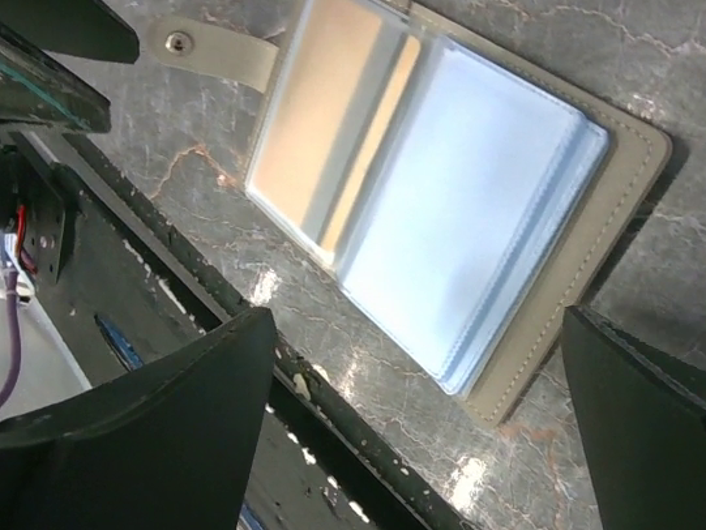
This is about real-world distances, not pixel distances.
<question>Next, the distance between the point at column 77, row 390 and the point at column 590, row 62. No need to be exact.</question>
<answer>16 inches</answer>
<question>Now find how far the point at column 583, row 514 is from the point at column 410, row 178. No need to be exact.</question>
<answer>5 inches</answer>
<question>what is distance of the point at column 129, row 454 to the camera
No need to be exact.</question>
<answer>3 inches</answer>
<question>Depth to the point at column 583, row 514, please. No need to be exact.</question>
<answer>6 inches</answer>
